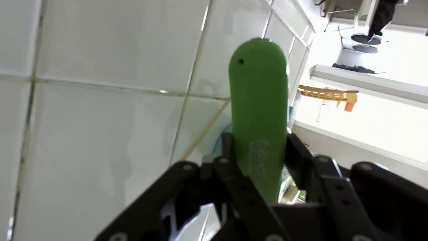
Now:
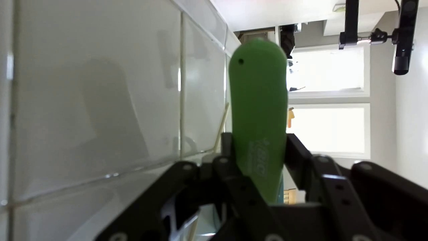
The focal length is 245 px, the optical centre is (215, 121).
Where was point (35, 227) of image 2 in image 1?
[49, 101]
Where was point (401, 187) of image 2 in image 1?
on the gripper
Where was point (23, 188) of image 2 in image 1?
[44, 71]
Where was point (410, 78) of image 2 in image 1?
out of view
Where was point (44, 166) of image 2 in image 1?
[61, 61]
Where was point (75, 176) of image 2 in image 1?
[84, 76]
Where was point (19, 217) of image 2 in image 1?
[38, 89]
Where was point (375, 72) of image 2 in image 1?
out of view
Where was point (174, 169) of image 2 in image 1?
on the gripper
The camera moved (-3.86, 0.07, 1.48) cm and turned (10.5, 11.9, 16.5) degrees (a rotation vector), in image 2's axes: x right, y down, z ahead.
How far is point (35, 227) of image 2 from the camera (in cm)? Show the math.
Match in image 1: (49, 101)
Lens distortion: small
Corrected for the turn = (49, 101) rotated by (-10.5, -11.9, -16.5) degrees = (-35, 213)
Parallax in x = -35 - 35 = -70 px
Pixels from centre = -35 - 215 = -250 px
Depth = (focal length * move right - pixels from centre * move ahead) / parallax = (245 * (-3.86) - (-250) * 1.48) / (-70) = (-945.7 - (-370)) / (-70) = -575.7 / (-70) = 8.2 cm
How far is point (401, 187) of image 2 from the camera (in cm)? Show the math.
Match in image 1: it moves with the camera, so can't triangulate
Depth ~ 10.2 cm
